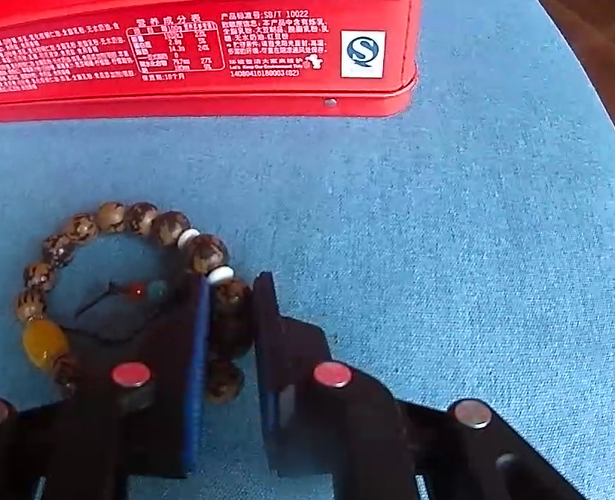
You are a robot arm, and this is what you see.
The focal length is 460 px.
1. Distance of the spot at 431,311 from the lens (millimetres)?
131 mm.
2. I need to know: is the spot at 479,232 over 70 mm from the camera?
Yep.
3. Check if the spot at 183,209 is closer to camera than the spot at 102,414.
Nope.
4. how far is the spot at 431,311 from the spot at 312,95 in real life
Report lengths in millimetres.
89 mm.
